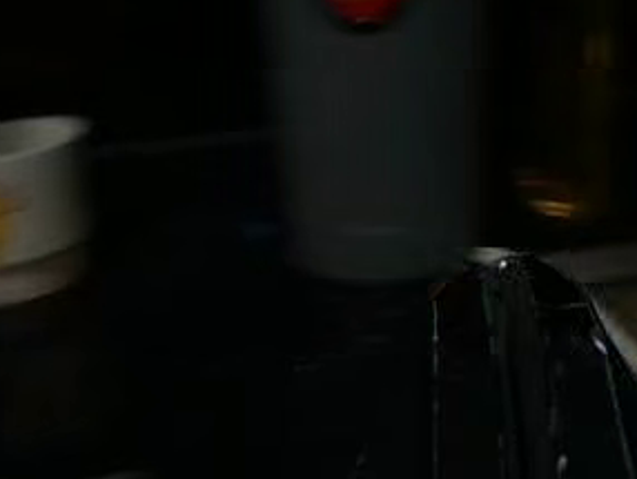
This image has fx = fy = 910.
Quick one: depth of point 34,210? 46.7 cm
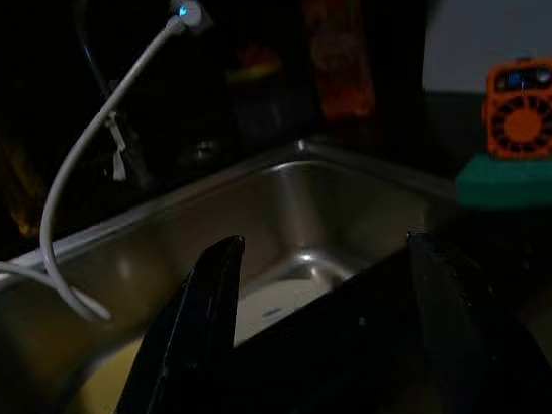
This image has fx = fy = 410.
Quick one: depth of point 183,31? 50.7 cm
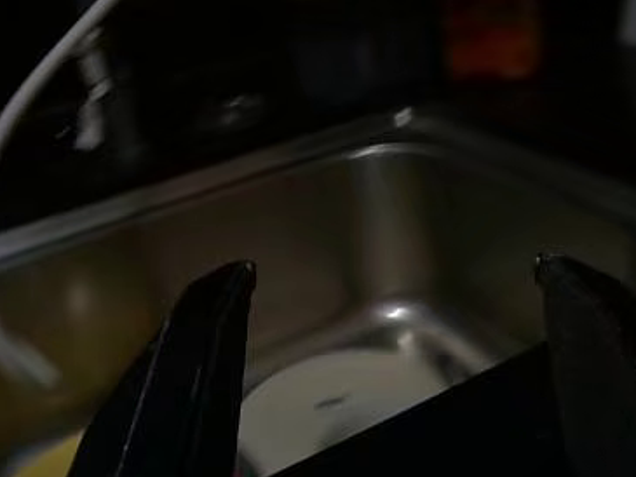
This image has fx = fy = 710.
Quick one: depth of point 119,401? 8.0 cm
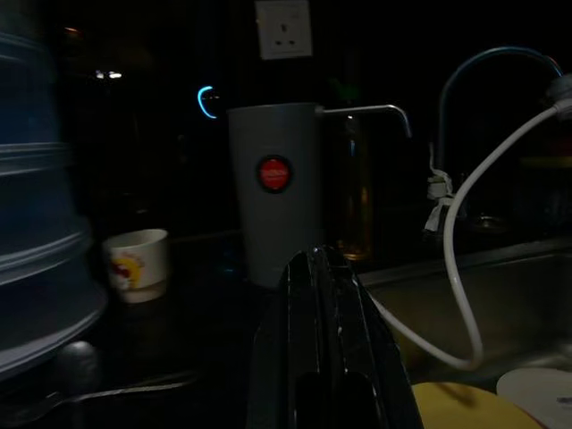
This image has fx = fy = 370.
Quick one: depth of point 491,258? 57.6 cm
